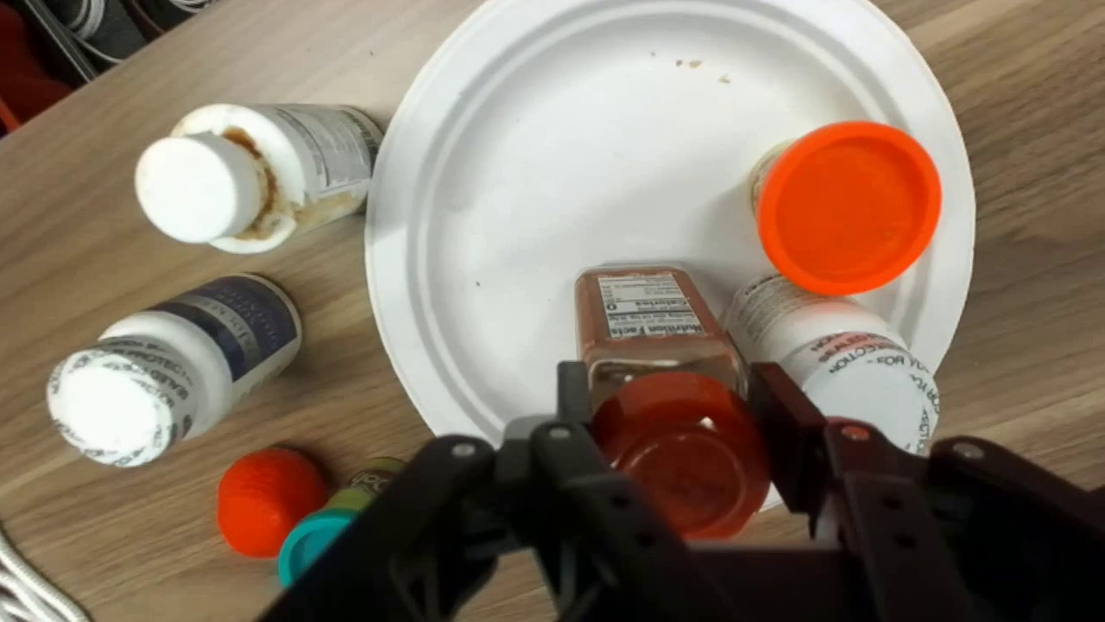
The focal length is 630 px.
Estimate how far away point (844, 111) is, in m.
0.221
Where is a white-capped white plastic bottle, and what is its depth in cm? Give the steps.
Location: (255, 174)
Edge pixels: (258, 252), (259, 106)
Size in the image = sqrt((259 - 258)^2 + (252 - 106)^2) = 146 px
Actual size ≈ 4.0 cm
Distance = focal length * actual size / size in the image = 630 * 4.0 / 146 = 17.3 cm
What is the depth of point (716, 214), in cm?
24.3
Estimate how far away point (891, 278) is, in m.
0.189
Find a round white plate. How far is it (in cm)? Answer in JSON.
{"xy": [592, 115], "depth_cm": 23.4}
